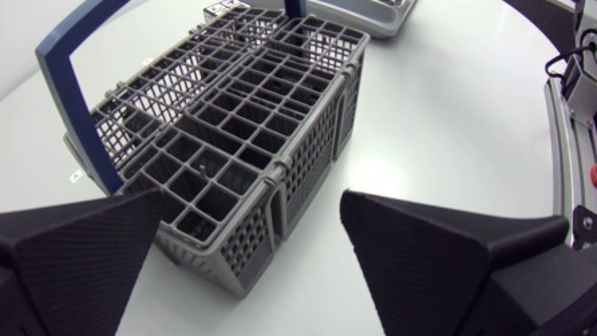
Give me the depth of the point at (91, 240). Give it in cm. 5.8 centimetres.
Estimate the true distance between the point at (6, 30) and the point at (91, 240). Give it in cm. 65.1 centimetres.
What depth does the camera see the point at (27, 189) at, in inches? 10.8 inches.
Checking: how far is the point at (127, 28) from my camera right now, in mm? 512 millimetres.
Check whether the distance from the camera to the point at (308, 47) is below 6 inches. No.
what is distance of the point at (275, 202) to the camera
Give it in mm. 187 millimetres.
